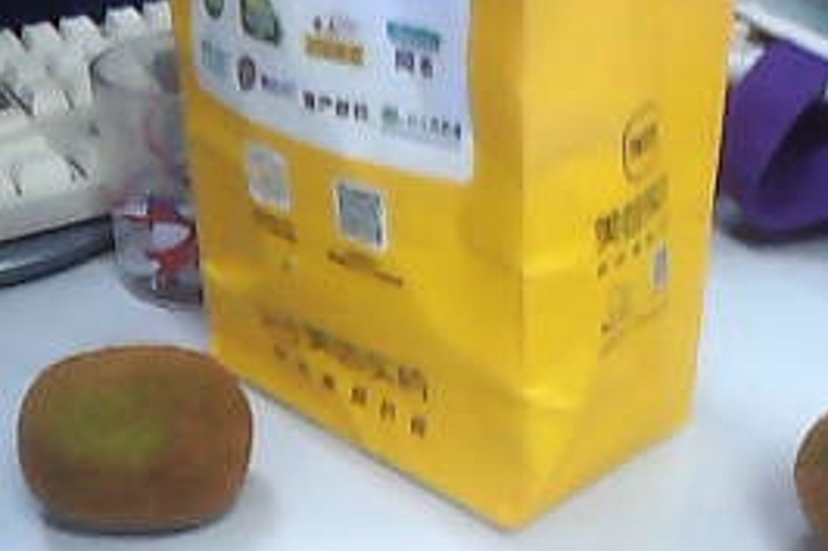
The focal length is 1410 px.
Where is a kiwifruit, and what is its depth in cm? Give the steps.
Position in the image: (132, 434)
Edges: (17, 438), (250, 438)
Apparent size = 250 - 17 = 233 px
True size ≈ 6.9 cm
Depth = focal length * true size / apparent size = 1410 * 6.9 / 233 = 41.8 cm
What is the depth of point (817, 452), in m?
0.410
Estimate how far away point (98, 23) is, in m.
0.735
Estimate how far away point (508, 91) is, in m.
0.364
